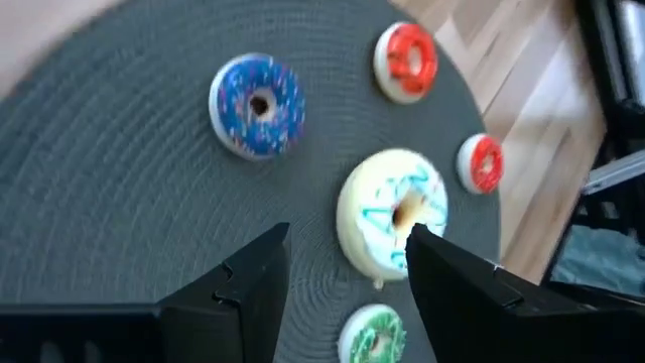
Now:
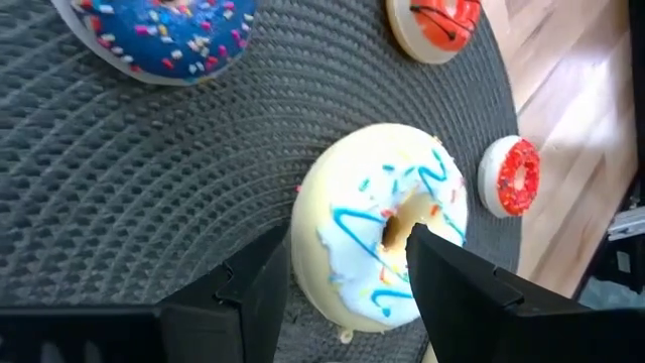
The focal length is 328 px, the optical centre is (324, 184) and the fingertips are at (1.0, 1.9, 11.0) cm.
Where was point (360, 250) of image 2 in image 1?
[380, 231]
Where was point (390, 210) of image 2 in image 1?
[395, 203]
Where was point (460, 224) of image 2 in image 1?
[442, 206]
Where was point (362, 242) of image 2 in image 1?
[380, 226]
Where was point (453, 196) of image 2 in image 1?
[434, 189]
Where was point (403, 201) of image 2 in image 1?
[402, 197]
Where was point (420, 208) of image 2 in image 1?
[414, 199]
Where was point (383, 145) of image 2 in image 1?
[386, 167]
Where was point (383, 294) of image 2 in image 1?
[398, 254]
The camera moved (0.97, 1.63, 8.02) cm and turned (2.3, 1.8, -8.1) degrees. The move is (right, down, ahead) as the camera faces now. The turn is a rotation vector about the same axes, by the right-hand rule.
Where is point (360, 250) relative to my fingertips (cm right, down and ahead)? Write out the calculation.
In image 1: (380, 231)
Lens distortion: small
Corrected for the turn = (380, 231) rotated by (-2.3, -1.8, 8.1) degrees = (362, 251)
Shift in x = 362 - 360 = 2 px, too small to triangulate
Depth ≈ 11.2 cm
Right of the camera = (x - centre x) * depth / focal length = (360 - 324) * 11.2 / 328 = 1.2 cm
Down from the camera = (y - centre y) * depth / focal length = (250 - 184) * 11.2 / 328 = 2.3 cm
Offset = (right, down, depth) - fingertips = (1.2, 2.3, 11.2) - (1.0, 1.9, 11.0) = (0.2, 0.4, 0.2) cm
Would the fingertips close on that exact spot? yes
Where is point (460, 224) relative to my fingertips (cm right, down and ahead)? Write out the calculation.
In image 1: (442, 206)
Lens distortion: small
Corrected for the turn = (442, 206) rotated by (-2.3, -1.8, 8.1) degrees = (426, 235)
Shift in x = 426 - 460 = -34 px
Pixels from centre = 426 - 324 = 102 px
Depth = (focal length * move right - pixels from centre * move ahead) / shift = (328 * 0.97 - 102 * 8.02) / (-34) = (318.16 - 818.04) / (-34) = -499.88 / (-34) = 14.7 cm
Right of the camera = (x - centre x) * depth / focal length = (460 - 324) * 14.7 / 328 = 6.1 cm
Down from the camera = (y - centre y) * depth / focal length = (224 - 184) * 14.7 / 328 = 1.8 cm
Offset = (right, down, depth) - fingertips = (6.1, 1.8, 14.7) - (1.0, 1.9, 11.0) = (5.1, -0.1, 3.7) cm
Would the fingertips close on that exact spot? no
